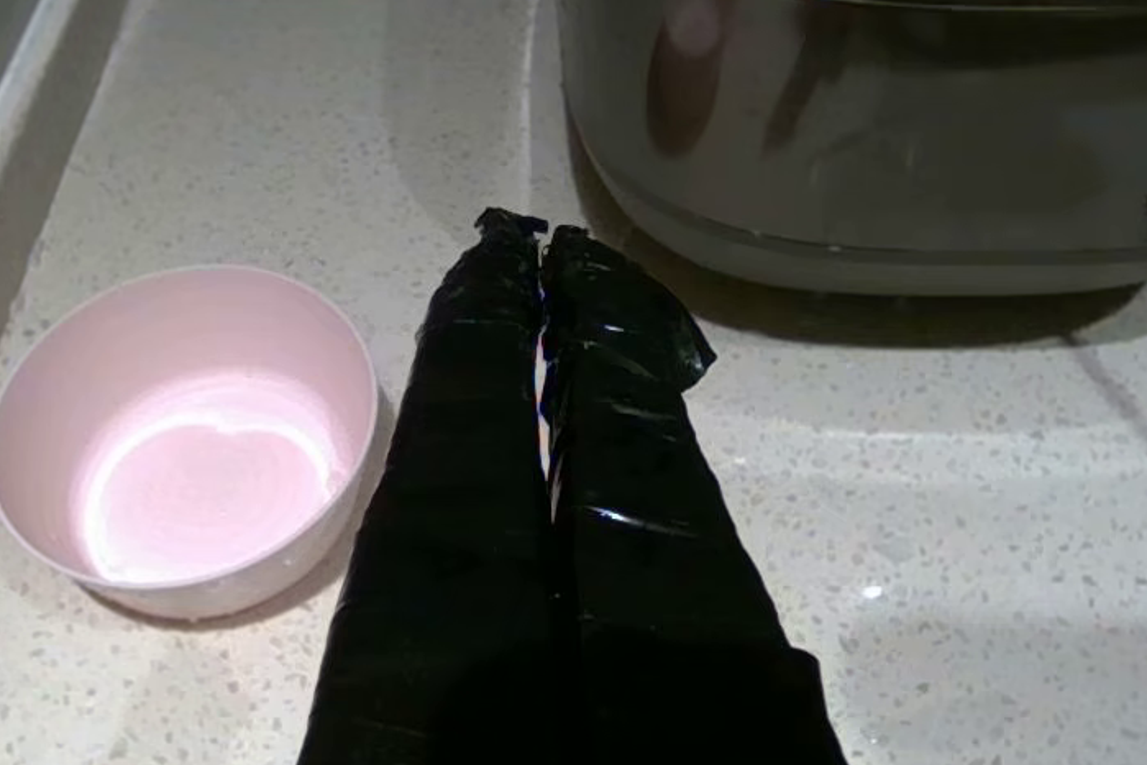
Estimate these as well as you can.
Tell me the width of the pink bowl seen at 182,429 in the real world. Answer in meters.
0.114 m
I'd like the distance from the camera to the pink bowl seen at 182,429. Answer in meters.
0.368 m
